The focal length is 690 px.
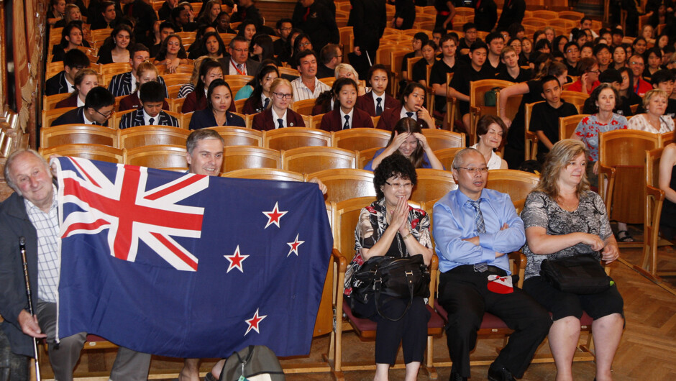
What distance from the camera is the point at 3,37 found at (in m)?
4.32

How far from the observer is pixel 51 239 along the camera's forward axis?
3.32 meters

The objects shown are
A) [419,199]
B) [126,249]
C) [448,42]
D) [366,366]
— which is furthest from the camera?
[448,42]

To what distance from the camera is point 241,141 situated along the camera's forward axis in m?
5.56

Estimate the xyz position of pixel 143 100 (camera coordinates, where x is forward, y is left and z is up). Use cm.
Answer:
(571, 162, 75)

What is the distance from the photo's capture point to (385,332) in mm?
3512

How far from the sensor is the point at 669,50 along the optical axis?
1070cm

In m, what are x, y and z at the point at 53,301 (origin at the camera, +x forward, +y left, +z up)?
(3.37, 1.40, -0.55)

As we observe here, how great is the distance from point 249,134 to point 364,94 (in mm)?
1998

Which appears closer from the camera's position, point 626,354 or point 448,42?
point 626,354

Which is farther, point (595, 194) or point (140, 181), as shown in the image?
point (595, 194)

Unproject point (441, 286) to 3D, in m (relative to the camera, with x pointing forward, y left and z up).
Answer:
(3.90, -0.59, -0.55)

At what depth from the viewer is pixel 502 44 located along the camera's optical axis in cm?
870

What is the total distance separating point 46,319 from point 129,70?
18.2 feet

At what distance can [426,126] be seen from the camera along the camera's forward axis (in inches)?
244

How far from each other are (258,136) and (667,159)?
3.15 metres

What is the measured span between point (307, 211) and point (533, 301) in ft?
4.36

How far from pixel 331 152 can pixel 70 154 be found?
1.85 metres

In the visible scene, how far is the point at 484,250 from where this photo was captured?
3926 millimetres

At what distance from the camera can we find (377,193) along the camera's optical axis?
392 centimetres

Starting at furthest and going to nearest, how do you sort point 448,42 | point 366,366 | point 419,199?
point 448,42, point 419,199, point 366,366

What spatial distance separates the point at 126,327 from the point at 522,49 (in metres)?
8.59

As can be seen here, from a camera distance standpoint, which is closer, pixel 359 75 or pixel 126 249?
pixel 126 249
